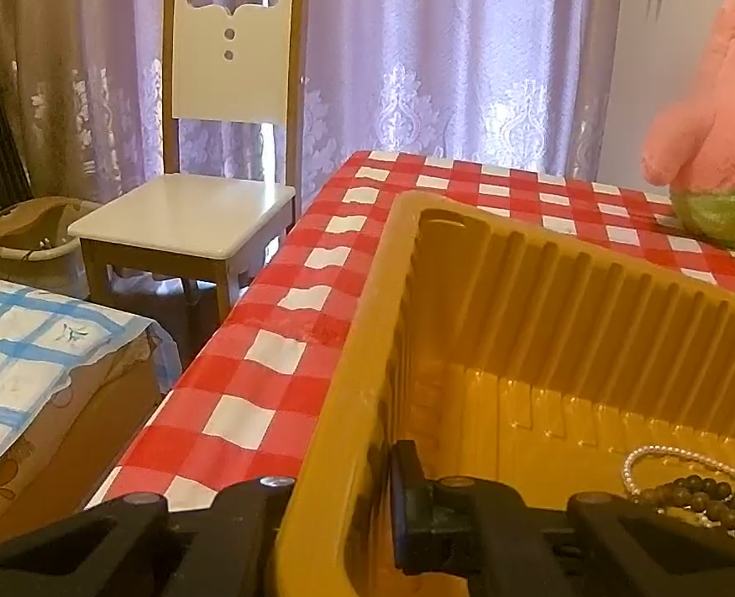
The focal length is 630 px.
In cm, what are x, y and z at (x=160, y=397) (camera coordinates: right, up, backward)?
(-32.3, -15.4, -93.6)

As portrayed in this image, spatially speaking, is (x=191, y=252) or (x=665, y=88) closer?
(x=665, y=88)

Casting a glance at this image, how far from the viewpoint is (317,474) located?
4.46 inches

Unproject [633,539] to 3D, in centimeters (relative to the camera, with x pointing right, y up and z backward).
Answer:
(3.6, -3.3, -7.5)

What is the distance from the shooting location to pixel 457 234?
10.30 inches

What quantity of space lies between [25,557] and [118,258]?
130.2 centimetres

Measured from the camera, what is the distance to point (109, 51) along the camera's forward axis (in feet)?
5.004

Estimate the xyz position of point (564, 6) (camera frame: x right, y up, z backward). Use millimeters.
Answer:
(443, 658, -1255)

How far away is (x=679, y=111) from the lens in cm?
44.9

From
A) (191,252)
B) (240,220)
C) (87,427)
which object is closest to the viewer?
(87,427)

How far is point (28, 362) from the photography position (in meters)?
0.743

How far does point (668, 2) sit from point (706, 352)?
0.727m

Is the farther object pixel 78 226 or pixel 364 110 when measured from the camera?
pixel 364 110

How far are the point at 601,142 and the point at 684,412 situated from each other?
4.097 ft

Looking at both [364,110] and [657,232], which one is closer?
[657,232]

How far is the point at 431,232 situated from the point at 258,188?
1290 mm

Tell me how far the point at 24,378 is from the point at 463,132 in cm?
112.7

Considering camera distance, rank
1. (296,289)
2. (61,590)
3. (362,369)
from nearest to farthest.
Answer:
(61,590) < (362,369) < (296,289)

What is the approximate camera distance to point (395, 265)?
202mm

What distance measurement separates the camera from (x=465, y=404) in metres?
0.265

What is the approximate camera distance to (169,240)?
124.0 cm

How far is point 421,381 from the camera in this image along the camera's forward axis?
0.873 feet

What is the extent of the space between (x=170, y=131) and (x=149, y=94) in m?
0.144
